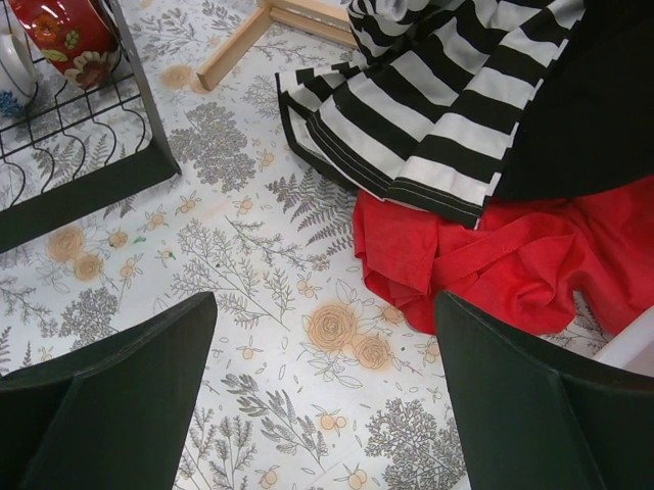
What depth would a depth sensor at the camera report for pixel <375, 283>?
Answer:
361 mm
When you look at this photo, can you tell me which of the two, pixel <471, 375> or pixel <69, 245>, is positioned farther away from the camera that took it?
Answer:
Pixel <69, 245>
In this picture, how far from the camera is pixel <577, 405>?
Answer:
64 mm
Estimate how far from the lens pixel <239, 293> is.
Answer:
374 mm
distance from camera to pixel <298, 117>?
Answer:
440 mm
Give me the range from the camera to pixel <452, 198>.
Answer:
300 mm
